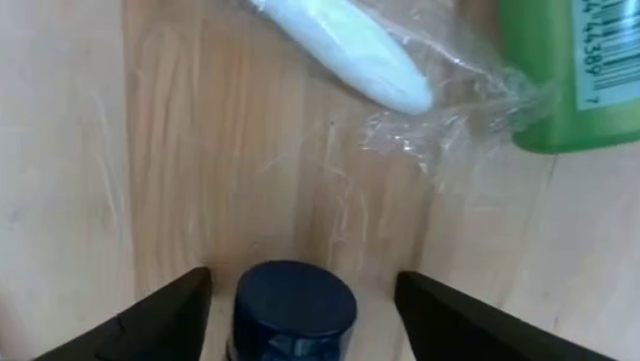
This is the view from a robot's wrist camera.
Wedging a spacer between the wrapped toothbrush at [347, 47] and the green bottle at [582, 72], should it be placed just right or left of the wrapped toothbrush at [347, 47] in the image?
A) left
B) right
Answer: B
If the image were flipped vertically, which would be further left, the green bottle at [582, 72] or the dark navy tube at [287, 332]?
A) the green bottle
B) the dark navy tube
Answer: B
